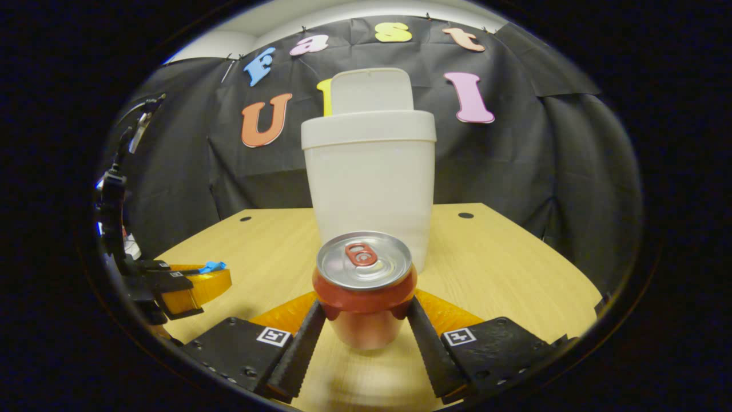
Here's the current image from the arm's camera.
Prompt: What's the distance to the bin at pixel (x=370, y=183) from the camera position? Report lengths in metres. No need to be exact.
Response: approx. 0.25 m

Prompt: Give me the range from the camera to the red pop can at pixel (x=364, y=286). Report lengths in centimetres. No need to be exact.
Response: approx. 9 cm

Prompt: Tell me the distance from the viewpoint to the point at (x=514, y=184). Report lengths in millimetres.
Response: approx. 596 mm

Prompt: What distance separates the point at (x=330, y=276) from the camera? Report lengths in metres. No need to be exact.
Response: approx. 0.09 m

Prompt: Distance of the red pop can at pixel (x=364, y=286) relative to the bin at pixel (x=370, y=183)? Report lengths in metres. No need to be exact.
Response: approx. 0.18 m

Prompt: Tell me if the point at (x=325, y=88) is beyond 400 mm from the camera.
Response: yes

